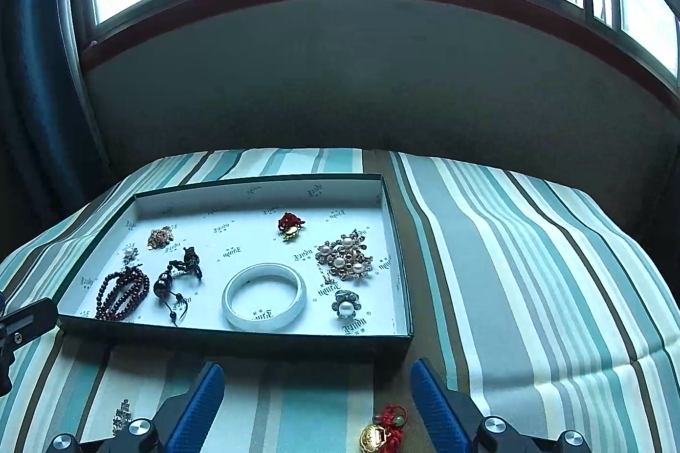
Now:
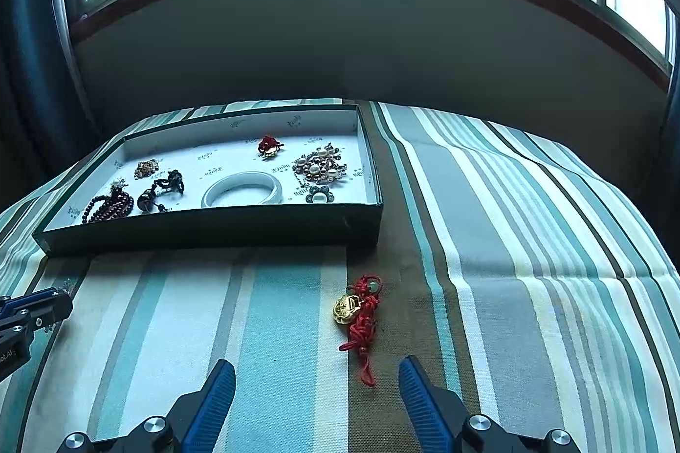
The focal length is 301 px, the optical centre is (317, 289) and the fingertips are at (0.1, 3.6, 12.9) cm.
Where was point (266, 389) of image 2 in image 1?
out of view
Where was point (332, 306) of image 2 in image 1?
[359, 435]
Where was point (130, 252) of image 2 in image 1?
[150, 348]
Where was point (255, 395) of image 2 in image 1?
out of view
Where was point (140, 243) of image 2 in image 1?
[160, 341]
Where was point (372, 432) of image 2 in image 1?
out of view
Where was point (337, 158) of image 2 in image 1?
[362, 247]
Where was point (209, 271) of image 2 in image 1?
[236, 390]
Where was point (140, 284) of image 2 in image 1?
[164, 392]
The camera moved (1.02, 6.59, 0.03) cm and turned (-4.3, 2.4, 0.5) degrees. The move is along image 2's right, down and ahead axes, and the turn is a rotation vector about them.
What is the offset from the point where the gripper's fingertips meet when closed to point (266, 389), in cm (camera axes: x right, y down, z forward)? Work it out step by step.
Match in image 1: out of view, so can't triangulate
Depth ≈ 14.5 cm
Right of the camera ≈ -2.6 cm
Down from the camera ≈ 5.1 cm
From the fingertips = (right, down, depth) - fingertips = (-2.6, 5.1, 14.5) - (0.1, 3.6, 12.9) = (-2.7, 1.5, 1.6) cm
Is that point where the fingertips would close? maybe
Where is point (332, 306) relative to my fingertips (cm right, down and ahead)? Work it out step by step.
Match in image 1: (359, 435)
Lens distortion: too large to triangulate
Depth ≈ 17.5 cm
Right of the camera = (x - centre x) × depth / focal length = (332 - 317) × 17.5 / 301 = 0.9 cm
Down from the camera = (y - centre y) × depth / focal length = (306 - 289) × 17.5 / 301 = 1.0 cm
From the fingertips = (right, down, depth) - fingertips = (0.9, 1.0, 17.5) - (0.1, 3.6, 12.9) = (0.8, -2.6, 4.6) cm
Is that point where the fingertips would close? no
